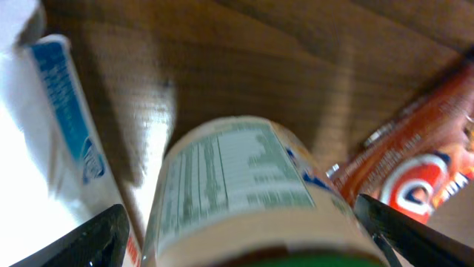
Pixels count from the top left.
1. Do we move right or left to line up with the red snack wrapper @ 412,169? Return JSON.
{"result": "right"}
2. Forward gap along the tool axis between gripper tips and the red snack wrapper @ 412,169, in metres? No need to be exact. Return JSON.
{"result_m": 0.01}
